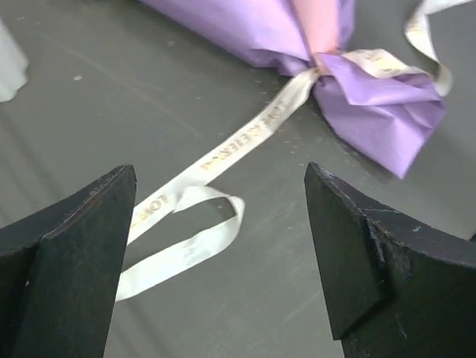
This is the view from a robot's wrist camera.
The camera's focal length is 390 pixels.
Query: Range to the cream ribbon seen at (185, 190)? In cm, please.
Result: 39.3 cm.
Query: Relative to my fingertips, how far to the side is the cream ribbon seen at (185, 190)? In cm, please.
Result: Left 3.3 cm.
